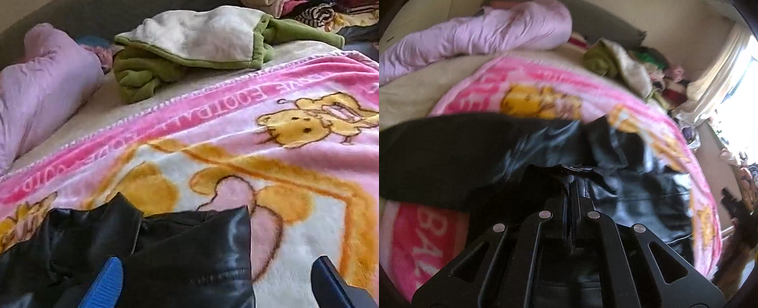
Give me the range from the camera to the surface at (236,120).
Approximately 0.508 m
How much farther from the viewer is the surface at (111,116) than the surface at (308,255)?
Approximately 0.584 m
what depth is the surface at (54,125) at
Approximately 0.938 m
